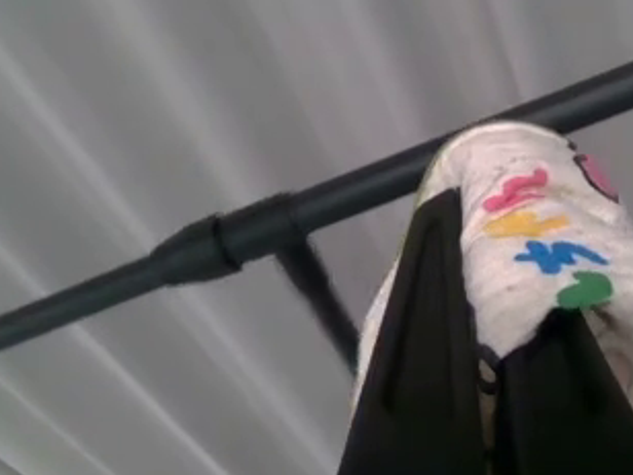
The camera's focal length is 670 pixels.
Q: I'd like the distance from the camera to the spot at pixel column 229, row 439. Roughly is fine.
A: Depth: 138 centimetres.
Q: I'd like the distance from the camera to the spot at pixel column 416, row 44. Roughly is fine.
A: Depth: 90 centimetres.
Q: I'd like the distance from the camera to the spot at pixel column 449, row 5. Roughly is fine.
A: Depth: 87 centimetres.
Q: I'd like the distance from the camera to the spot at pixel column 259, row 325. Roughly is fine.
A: Depth: 122 centimetres.
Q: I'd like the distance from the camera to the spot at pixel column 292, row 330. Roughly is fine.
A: Depth: 123 centimetres.
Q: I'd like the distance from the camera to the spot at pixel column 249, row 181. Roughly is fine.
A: Depth: 104 centimetres.
